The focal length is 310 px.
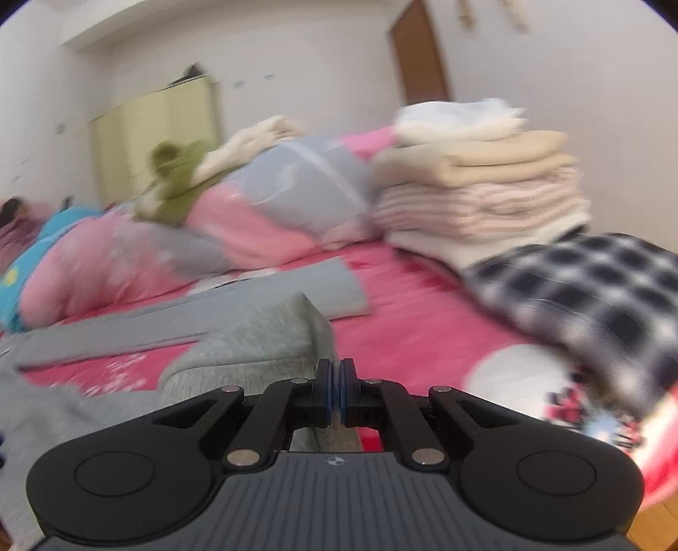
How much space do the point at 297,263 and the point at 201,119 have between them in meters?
2.019

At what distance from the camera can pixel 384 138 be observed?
67.1 centimetres

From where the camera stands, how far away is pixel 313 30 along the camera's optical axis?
2179 mm

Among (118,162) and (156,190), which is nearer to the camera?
(156,190)

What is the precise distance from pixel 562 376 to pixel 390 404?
0.644 ft

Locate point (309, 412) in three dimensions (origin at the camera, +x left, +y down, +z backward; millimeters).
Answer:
(8, 37, -91)

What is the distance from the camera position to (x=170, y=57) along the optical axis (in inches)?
79.88

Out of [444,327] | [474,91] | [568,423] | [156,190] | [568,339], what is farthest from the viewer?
[474,91]

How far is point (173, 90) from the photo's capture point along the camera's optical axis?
1.825 meters

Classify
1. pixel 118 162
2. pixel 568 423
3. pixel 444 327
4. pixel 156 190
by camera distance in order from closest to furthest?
1. pixel 568 423
2. pixel 444 327
3. pixel 156 190
4. pixel 118 162

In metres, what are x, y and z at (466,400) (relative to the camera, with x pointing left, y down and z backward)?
(-0.037, 0.031, -0.081)

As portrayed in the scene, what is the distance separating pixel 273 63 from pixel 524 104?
214.7 centimetres

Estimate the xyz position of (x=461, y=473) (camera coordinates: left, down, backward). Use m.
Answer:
(-0.024, 0.035, -0.050)

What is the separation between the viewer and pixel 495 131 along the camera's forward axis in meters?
0.322

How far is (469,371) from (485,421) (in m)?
0.175

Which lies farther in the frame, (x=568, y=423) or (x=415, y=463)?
(x=568, y=423)

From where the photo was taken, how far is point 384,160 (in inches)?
17.55

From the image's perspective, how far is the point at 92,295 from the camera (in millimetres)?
590

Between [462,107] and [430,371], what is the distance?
37.8cm

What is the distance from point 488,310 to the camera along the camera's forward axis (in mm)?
299

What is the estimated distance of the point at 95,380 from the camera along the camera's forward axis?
1.020 ft

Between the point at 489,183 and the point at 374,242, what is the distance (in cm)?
39.9

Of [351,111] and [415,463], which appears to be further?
[351,111]
